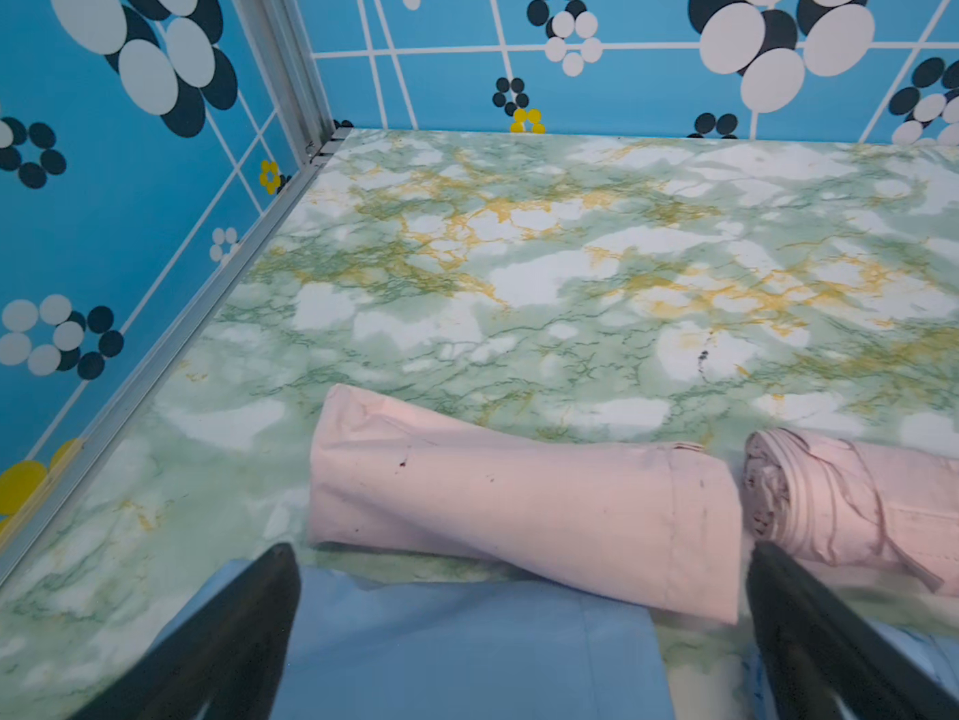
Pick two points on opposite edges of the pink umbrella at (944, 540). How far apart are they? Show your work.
Actual span ≈ 5.3 cm
Edges: (936, 592), (957, 459)
Span in pixels = √((957 - 936)² + (592 - 459)²) = 135 px
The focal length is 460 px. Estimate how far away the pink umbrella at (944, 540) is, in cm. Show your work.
Distance from the camera = focal length · actual span / span in pixels = 460 · 5.3 / 135 = 18.1 cm
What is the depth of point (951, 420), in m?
0.242
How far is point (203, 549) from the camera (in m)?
0.212
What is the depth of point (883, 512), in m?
0.176
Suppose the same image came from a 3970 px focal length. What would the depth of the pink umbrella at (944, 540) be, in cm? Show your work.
Distance from the camera = focal length · actual span / span in pixels = 3970 · 5.3 / 135 = 155.9 cm
